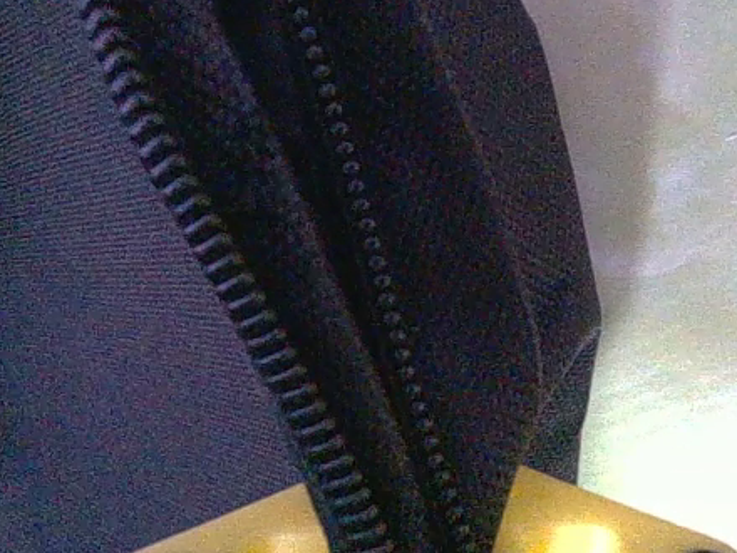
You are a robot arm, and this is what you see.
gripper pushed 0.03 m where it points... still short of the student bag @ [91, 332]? Yes.
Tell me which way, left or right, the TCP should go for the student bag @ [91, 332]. Left.
